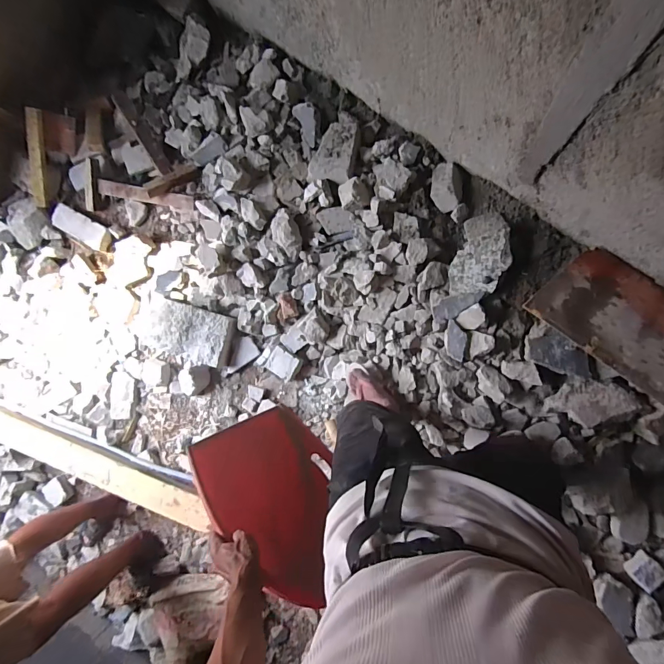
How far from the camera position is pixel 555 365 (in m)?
1.279

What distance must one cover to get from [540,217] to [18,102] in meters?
2.036

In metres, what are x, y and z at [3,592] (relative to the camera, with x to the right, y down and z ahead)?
(-0.955, 0.755, 1.133)

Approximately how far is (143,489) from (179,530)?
22.1 cm

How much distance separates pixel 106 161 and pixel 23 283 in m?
0.610

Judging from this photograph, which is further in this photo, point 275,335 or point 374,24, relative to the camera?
point 275,335

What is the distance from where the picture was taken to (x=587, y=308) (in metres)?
1.212

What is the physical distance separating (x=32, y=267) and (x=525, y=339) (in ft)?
6.350

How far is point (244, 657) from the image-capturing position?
0.433m

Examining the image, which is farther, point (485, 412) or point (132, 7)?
point (132, 7)

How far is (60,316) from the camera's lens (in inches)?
62.80

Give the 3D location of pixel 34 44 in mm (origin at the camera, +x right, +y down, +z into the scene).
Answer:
(-1151, -1113, 1509)

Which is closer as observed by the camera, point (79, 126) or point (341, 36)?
point (341, 36)

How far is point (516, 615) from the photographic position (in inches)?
10.92

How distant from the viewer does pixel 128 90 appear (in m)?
1.628

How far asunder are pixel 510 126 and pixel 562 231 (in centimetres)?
46.2

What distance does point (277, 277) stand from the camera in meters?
1.467

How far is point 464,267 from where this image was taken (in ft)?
4.376

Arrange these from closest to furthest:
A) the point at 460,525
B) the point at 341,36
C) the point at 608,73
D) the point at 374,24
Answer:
the point at 460,525 < the point at 608,73 < the point at 374,24 < the point at 341,36

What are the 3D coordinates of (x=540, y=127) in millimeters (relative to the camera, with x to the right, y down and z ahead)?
(508, -498, 952)

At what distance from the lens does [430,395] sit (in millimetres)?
1368

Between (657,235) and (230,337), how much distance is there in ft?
4.453

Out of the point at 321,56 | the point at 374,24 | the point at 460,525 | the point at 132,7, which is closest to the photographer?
the point at 460,525
